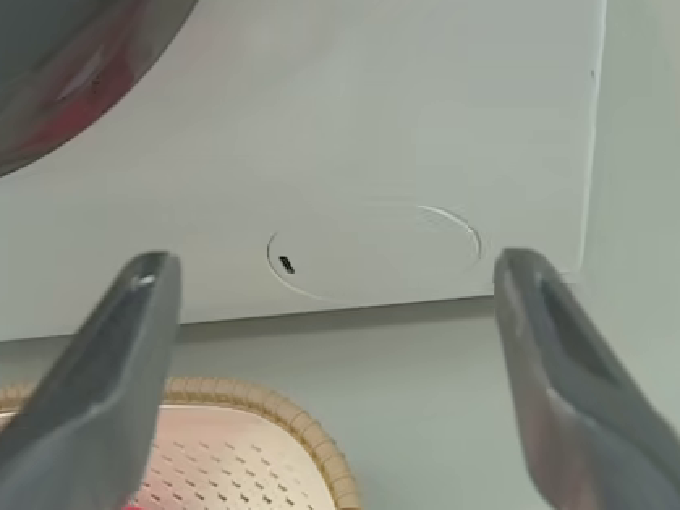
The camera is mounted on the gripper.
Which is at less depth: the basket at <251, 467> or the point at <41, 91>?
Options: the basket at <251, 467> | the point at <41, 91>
the point at <41, 91>
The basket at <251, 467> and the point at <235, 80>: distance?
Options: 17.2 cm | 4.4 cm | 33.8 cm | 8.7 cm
17.2 cm
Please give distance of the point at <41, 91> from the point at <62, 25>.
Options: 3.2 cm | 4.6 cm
3.2 cm
